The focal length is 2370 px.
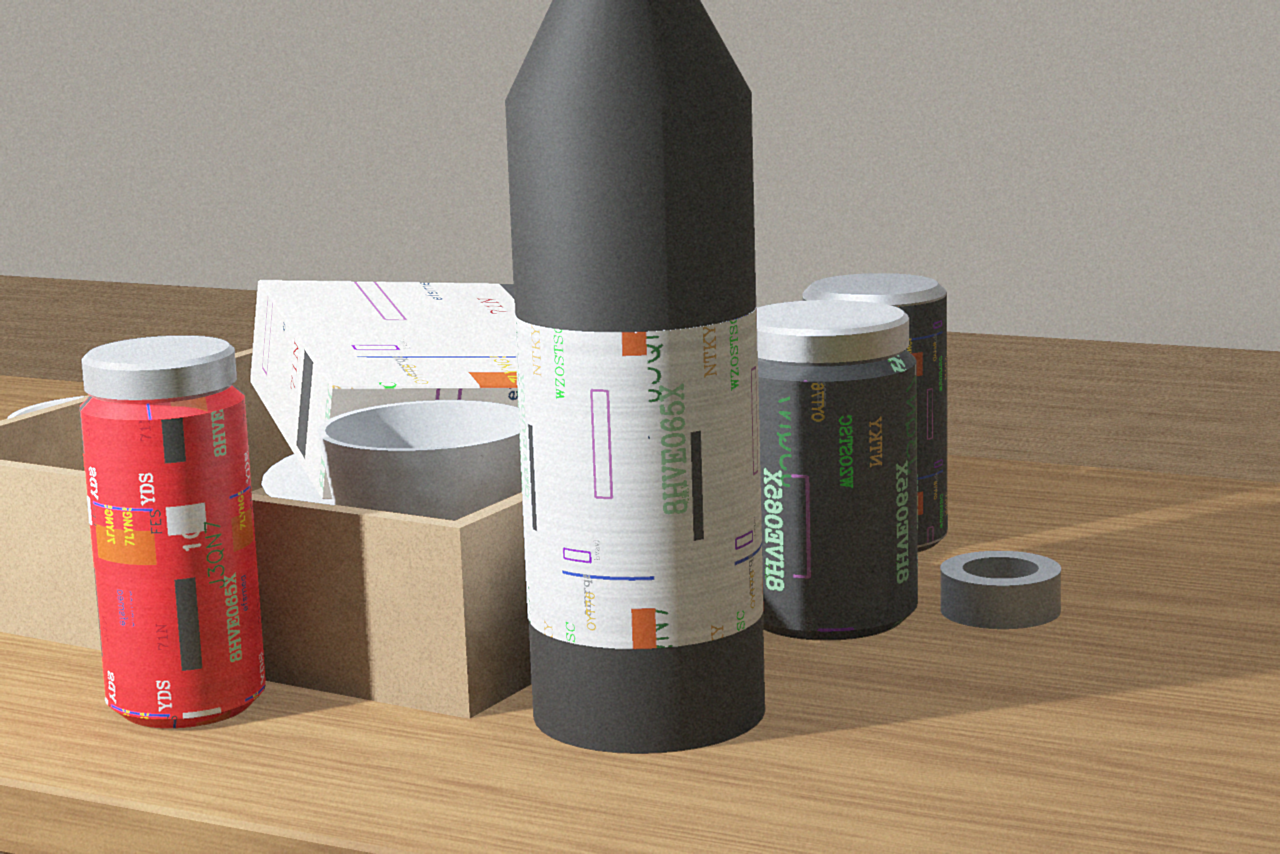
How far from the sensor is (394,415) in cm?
101.3

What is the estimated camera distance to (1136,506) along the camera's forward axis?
1155 mm

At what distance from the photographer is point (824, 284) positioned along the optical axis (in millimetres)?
1088

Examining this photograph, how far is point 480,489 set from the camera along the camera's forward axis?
947mm

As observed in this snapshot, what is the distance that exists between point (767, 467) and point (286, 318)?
278 mm

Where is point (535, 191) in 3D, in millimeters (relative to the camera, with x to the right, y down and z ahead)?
(-36, -82, 822)

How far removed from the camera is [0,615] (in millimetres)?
1018

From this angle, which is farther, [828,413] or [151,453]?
[828,413]

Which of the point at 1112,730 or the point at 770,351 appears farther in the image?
the point at 770,351

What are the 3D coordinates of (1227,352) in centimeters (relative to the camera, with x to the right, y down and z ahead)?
(135.3, -17.2, 544.8)

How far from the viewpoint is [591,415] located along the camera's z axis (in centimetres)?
82.8

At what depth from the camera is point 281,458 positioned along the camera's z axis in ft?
4.090

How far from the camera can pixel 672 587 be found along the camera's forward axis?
841 millimetres

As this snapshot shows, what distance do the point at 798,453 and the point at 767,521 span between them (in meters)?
0.034

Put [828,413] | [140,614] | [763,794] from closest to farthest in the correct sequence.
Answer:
[763,794]
[140,614]
[828,413]

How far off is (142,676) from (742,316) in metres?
0.264

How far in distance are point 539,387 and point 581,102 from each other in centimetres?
10.4
